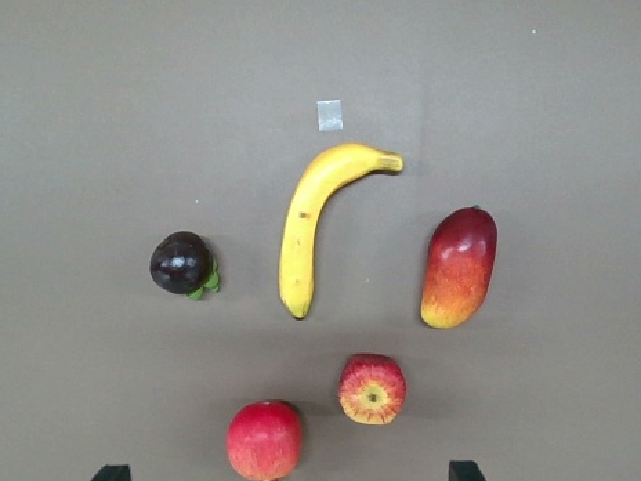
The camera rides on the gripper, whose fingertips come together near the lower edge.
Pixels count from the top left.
The off-center distance of the red apple @ x=370, y=384 from the gripper centerline is 5.1 cm to the right.
In the gripper frame, the banana's up/down displacement from the approach line is 13.5 cm up.
Expressed in the hand's own frame, the displacement to the small white tag is 1.0 cm to the right, 19.3 cm up and 39.0 cm forward.
Looking down the gripper's axis, the fingertips are behind the banana by 36.0 cm.
Measured sideways from the fingers, the position of the banana is 2.5 cm to the right.
